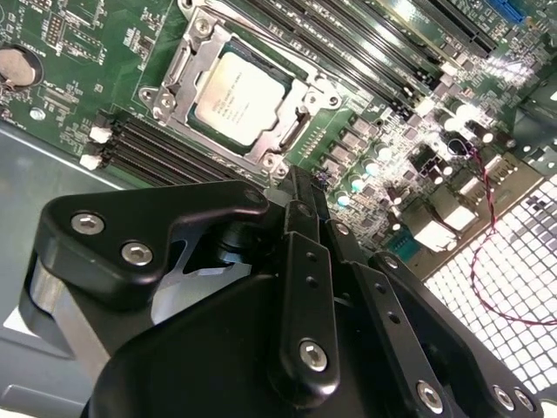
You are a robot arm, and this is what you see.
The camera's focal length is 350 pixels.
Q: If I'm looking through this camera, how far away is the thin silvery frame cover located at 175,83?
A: approx. 19.2 cm
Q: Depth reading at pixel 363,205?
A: approx. 24.3 cm
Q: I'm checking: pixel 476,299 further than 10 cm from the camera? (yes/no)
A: yes
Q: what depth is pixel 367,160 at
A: approx. 22.1 cm
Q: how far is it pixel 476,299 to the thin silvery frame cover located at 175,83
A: approx. 20.9 cm
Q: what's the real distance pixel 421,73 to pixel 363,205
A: approx. 9.2 cm
